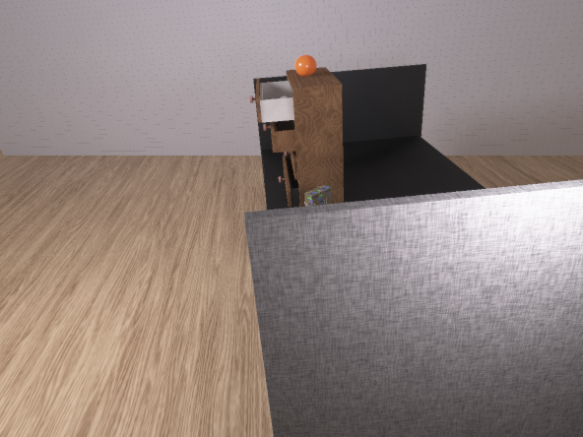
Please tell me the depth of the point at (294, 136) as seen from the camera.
about 1.48 m
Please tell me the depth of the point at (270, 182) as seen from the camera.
about 1.89 m
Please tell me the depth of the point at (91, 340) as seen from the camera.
about 2.11 m
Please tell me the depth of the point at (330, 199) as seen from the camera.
about 1.38 m
